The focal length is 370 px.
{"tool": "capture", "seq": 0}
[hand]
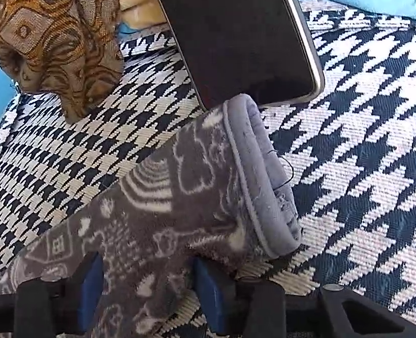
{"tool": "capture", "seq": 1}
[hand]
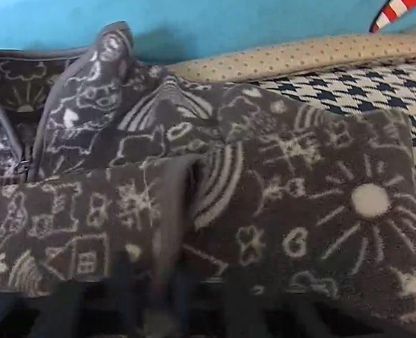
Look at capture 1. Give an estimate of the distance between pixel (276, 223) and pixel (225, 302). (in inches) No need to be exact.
3 inches.
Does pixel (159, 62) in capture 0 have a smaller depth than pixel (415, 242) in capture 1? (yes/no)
No.
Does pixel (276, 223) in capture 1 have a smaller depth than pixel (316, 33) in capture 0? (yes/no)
Yes.
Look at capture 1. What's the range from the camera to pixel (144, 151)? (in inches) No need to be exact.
9 inches.
